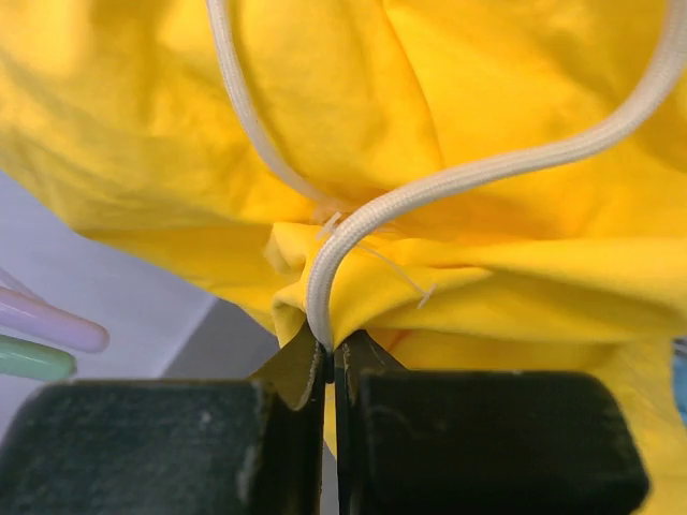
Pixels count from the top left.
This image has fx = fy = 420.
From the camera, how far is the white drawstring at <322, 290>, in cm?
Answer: ~10.6 centimeters
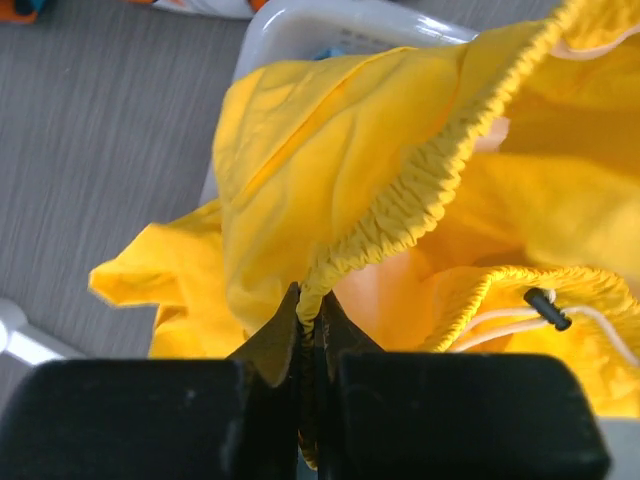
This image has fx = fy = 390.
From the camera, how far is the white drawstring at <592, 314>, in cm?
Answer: ~19.3 centimeters
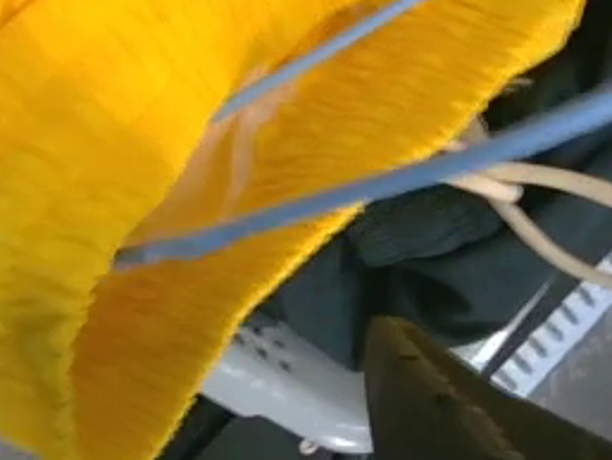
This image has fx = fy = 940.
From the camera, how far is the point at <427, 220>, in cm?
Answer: ~30.4 centimeters
